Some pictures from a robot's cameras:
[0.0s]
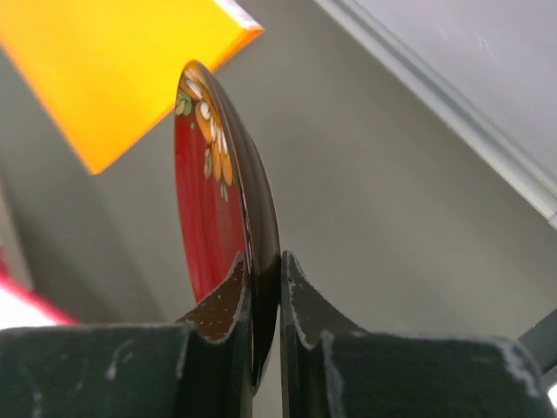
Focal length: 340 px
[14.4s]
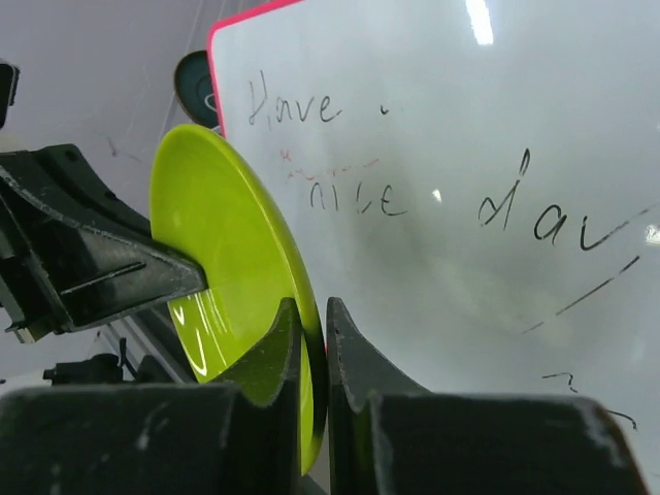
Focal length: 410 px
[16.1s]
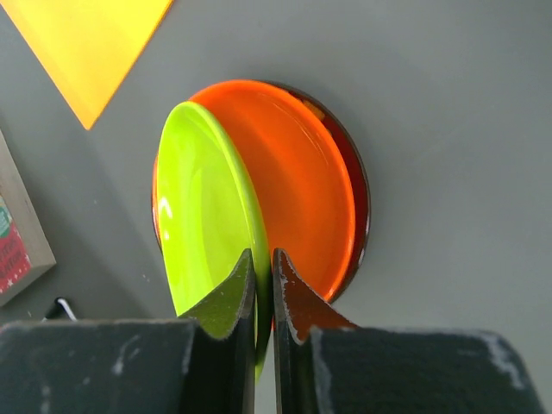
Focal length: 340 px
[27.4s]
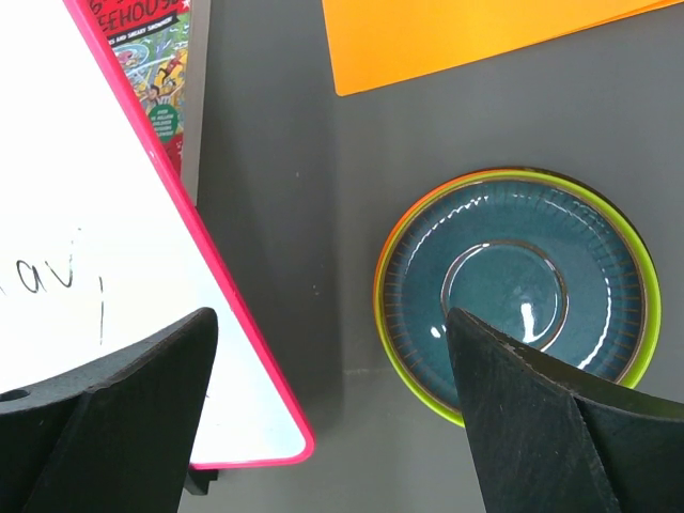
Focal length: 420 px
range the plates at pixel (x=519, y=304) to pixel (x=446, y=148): 113 mm
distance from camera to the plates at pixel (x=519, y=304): 248 mm
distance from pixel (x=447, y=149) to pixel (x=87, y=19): 212 mm
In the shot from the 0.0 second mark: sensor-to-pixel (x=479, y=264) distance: 291 mm
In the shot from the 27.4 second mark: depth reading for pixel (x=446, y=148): 282 mm
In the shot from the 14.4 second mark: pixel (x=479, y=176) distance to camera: 217 mm
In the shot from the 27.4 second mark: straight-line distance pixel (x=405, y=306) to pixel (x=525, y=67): 175 mm
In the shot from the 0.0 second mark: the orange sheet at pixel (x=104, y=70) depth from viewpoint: 396 mm
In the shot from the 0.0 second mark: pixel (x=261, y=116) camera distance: 353 mm
